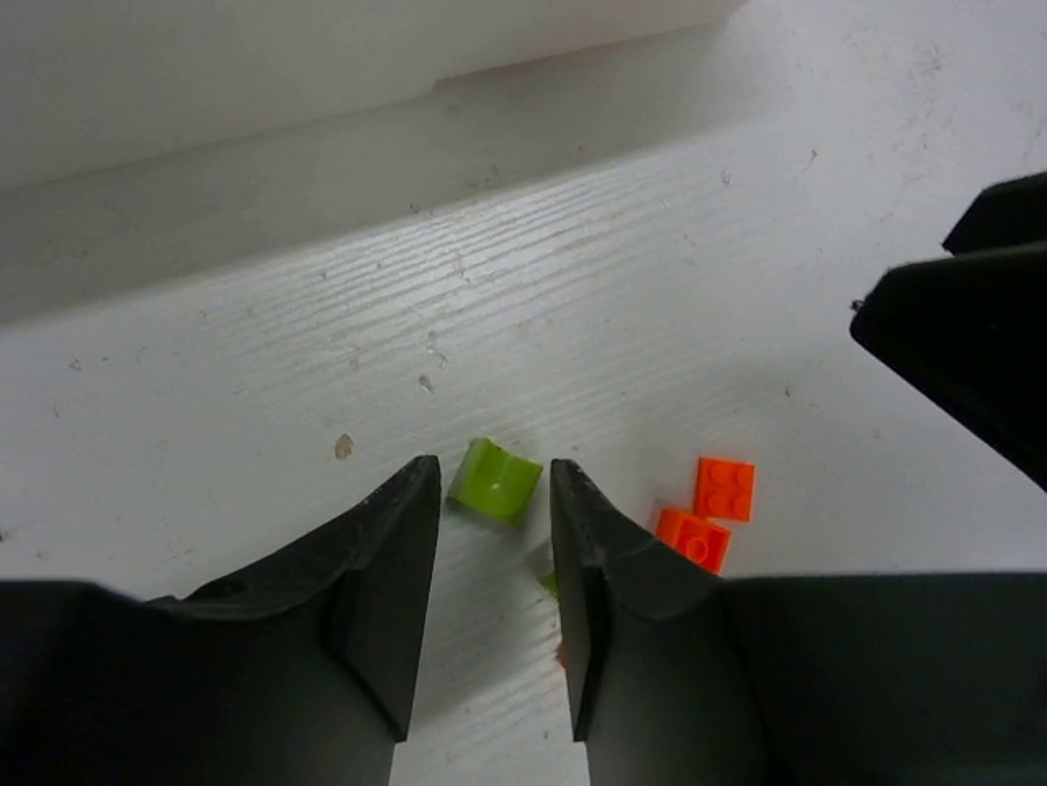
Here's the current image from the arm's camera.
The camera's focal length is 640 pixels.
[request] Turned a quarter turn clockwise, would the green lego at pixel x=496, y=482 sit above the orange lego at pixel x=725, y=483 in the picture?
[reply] yes
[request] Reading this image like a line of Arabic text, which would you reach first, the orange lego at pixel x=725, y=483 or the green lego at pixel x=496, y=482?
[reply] the orange lego
